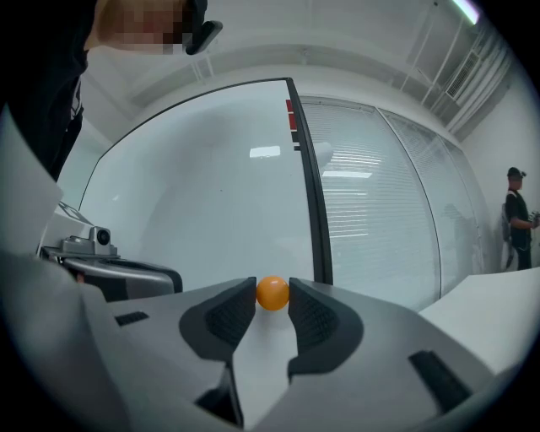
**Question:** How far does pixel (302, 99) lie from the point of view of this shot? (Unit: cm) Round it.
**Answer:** approx. 81 cm

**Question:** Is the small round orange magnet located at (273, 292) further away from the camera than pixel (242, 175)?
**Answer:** no

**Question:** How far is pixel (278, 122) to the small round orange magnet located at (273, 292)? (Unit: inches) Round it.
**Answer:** approx. 10 in

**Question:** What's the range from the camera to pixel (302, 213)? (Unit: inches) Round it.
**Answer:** approx. 6 in

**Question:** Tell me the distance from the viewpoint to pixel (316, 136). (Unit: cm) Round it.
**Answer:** approx. 74 cm

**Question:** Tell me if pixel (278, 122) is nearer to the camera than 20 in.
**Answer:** yes

